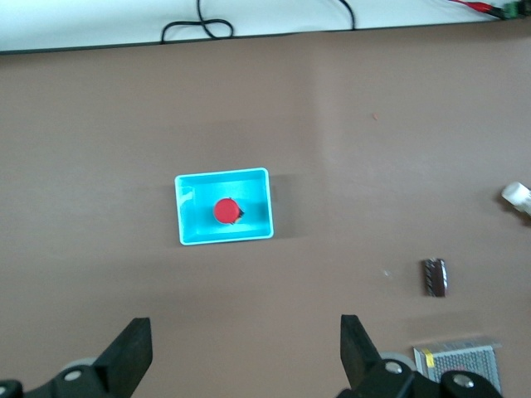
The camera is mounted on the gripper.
How much distance separates the camera from the box?
0.567 metres
Before I do anything, I need to know how wide the button is.
0.039 metres
